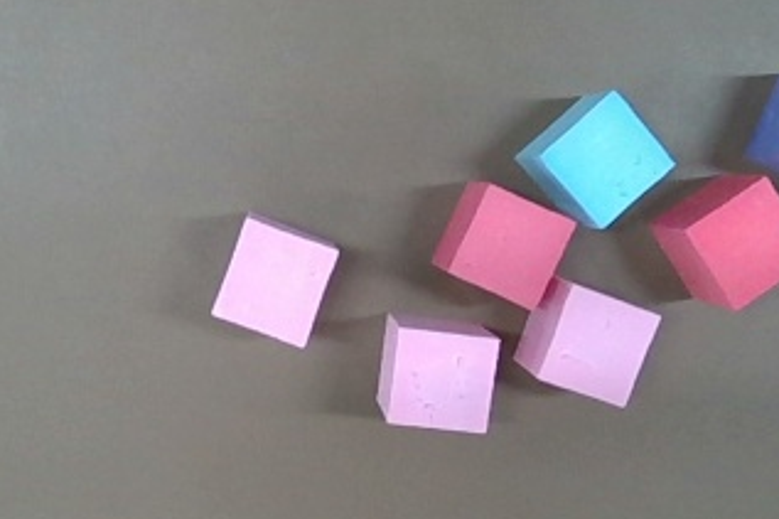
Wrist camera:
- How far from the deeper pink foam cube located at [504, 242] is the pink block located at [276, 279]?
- Straight line: 5.5 inches.
